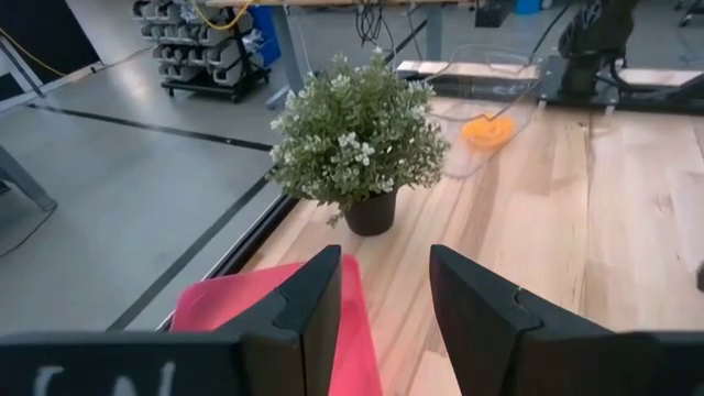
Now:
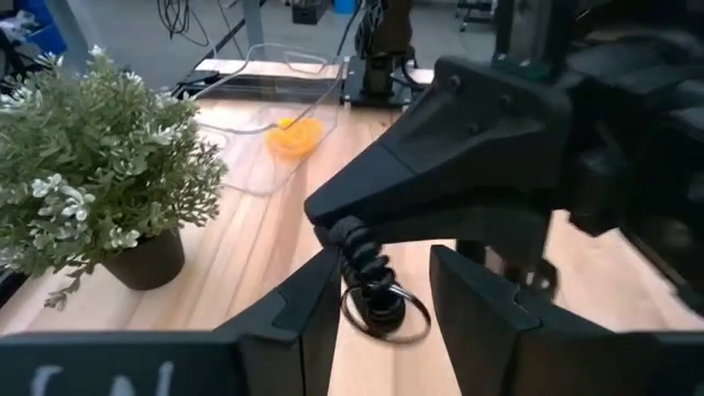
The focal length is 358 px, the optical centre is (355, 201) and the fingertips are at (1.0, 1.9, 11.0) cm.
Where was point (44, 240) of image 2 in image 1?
[337, 177]
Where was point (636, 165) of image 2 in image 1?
out of view
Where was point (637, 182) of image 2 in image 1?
out of view
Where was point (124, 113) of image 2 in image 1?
[388, 95]
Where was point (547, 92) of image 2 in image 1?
out of view
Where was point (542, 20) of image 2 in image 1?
out of view
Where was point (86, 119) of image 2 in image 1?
[366, 97]
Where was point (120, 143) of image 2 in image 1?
[387, 116]
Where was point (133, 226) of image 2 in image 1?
[390, 176]
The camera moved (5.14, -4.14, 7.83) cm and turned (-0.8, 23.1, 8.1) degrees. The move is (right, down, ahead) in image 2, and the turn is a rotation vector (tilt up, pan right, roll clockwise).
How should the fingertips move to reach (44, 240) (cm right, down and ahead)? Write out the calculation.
Match in image 1: (337, 177)
Lens distortion: small
Without the rotation = (337, 177) rotated by (0.8, -23.1, -8.1) degrees = (177, 183)
Disparity in x = 177 - 44 = 133 px
Pixels from centre = 177 - 355 = -178 px
Depth = (focal length * move right - pixels from centre * move ahead) / disparity = (358 * 5.14 - (-178) * 7.83) / 133 = (1840.12 - (-1393.74)) / 133 = 3233.86 / 133 = 24.3 cm
Right of the camera ~ -21.4 cm
Down from the camera ~ 2.7 cm
Offset = (right, down, depth) - fingertips = (-21.4, 2.7, 24.3) - (1.0, 1.9, 11.0) = (-22.4, 0.8, 13.3) cm
Would closing now pinch that exact spot? no
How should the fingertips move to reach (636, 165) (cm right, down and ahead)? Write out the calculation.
Match in image 1: out of view, so can't triangulate
Estimated depth ~ 11.5 cm
Right of the camera ~ 9.2 cm
Down from the camera ~ -1.2 cm
Offset = (right, down, depth) - fingertips = (9.2, -1.2, 11.5) - (1.0, 1.9, 11.0) = (8.2, -3.1, 0.5) cm
Would closing now pinch that exact spot? no
